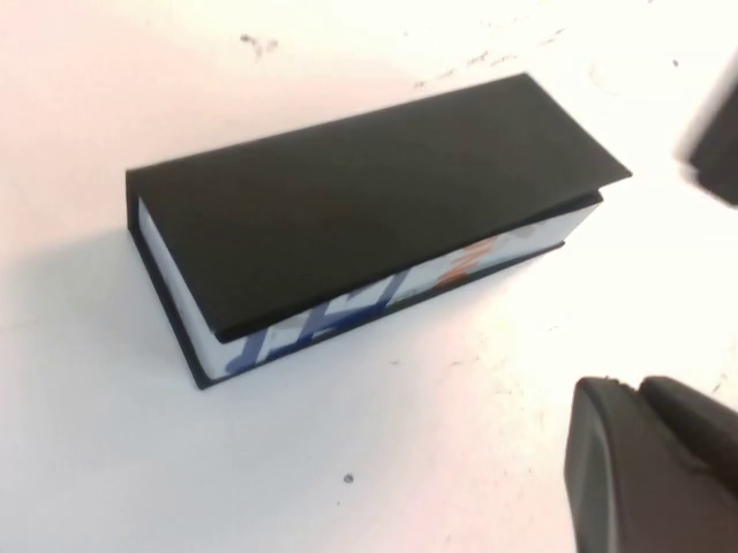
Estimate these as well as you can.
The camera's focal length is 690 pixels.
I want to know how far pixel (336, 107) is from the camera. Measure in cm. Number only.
29.9
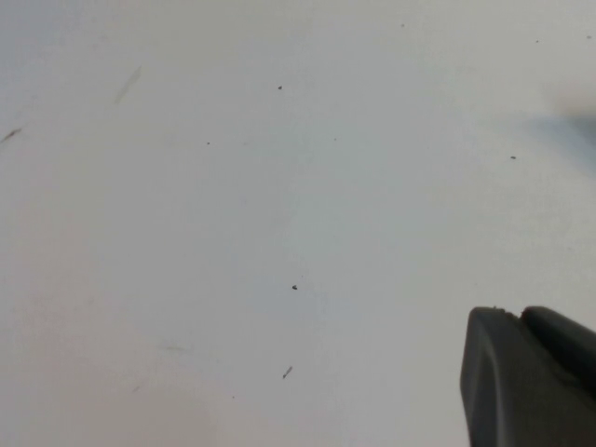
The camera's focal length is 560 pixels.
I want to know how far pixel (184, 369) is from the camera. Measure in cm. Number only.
24.4
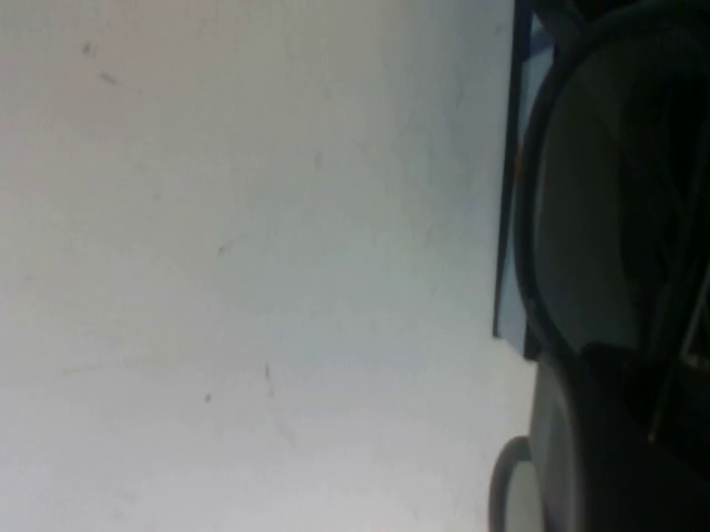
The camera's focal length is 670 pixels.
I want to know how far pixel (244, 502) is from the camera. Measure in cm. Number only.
26.5
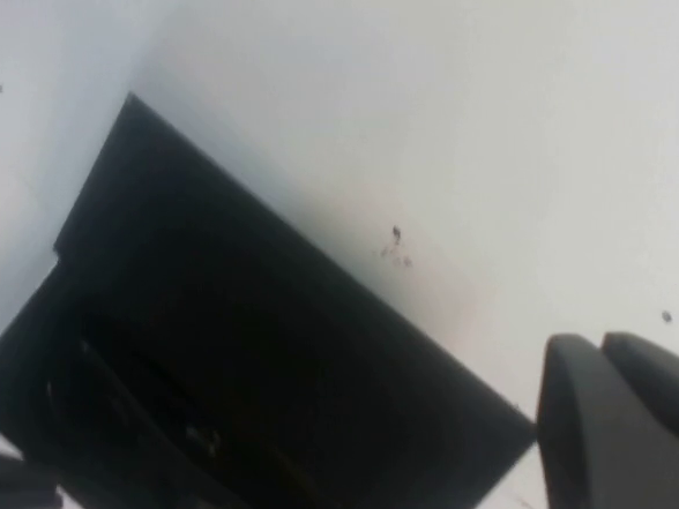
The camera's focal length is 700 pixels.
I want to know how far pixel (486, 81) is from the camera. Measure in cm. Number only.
28.2
